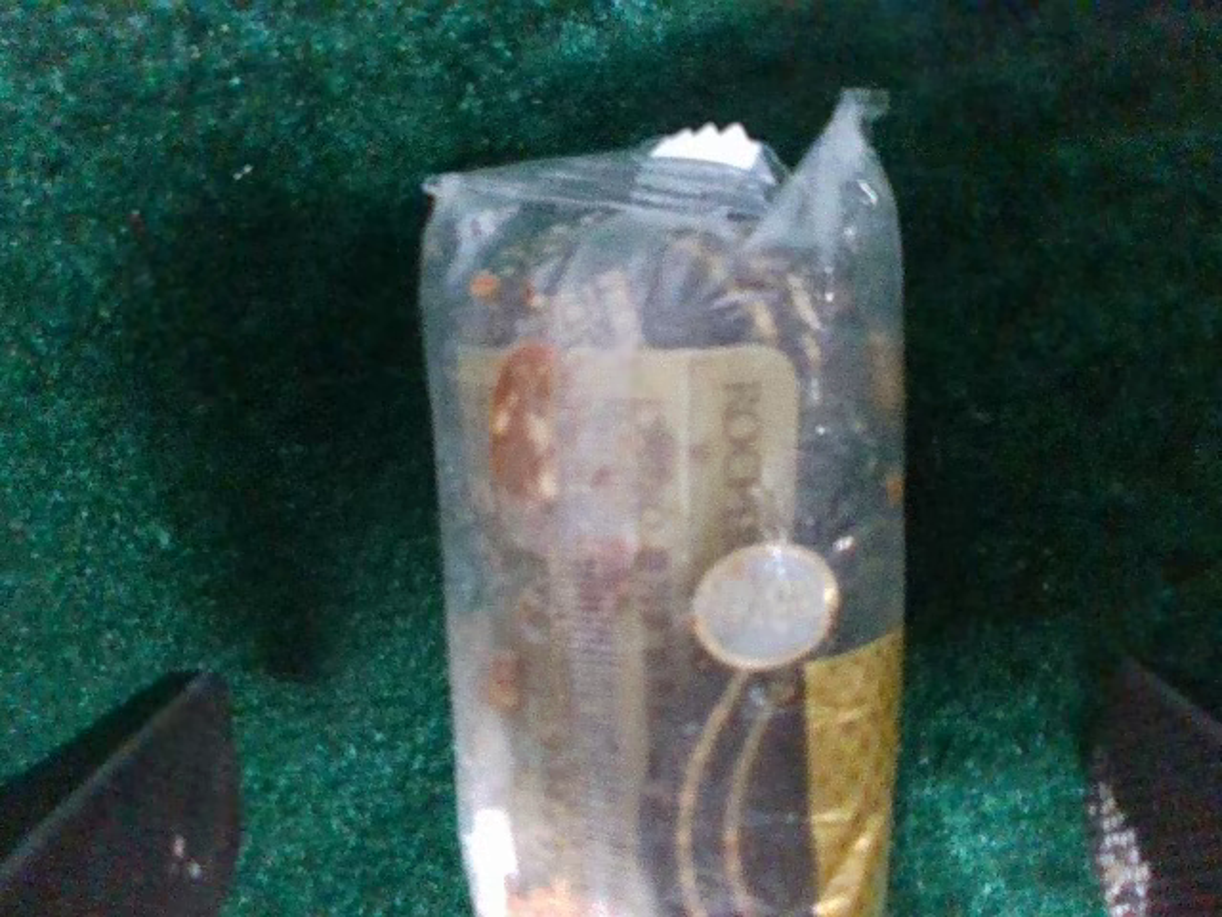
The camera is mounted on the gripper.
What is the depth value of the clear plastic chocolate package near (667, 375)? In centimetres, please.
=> 9.9 cm
